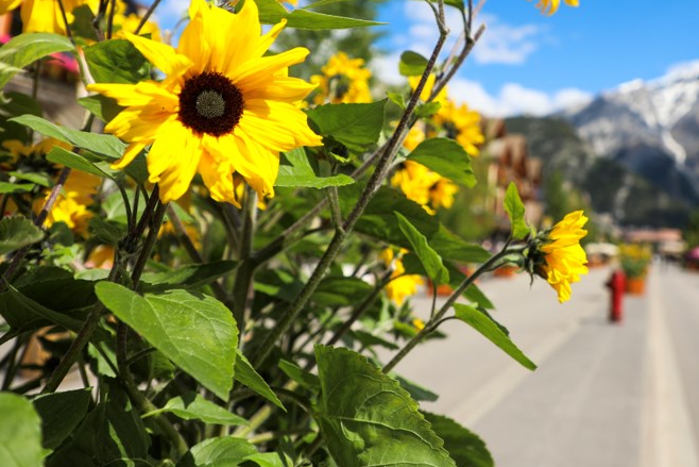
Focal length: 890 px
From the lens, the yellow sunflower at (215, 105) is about 19.9 in away.
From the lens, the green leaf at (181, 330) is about 18.2 in away.
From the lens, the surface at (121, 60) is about 20.4 in away.
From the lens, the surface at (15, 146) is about 28.4 in away.
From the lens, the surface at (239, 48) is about 19.8 in away.
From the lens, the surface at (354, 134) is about 22.9 in away.
